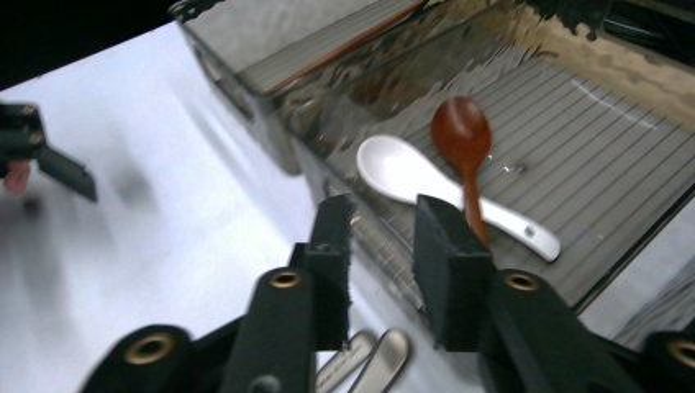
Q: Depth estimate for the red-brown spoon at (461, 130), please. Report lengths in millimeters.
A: In this image, the depth of the red-brown spoon at (461, 130) is roughly 250 mm.
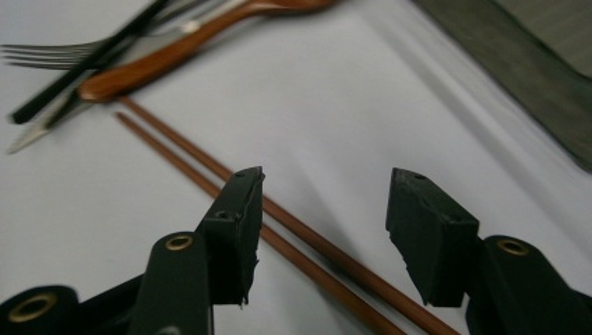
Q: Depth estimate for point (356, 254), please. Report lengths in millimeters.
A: In this image, the depth of point (356, 254) is roughly 130 mm.
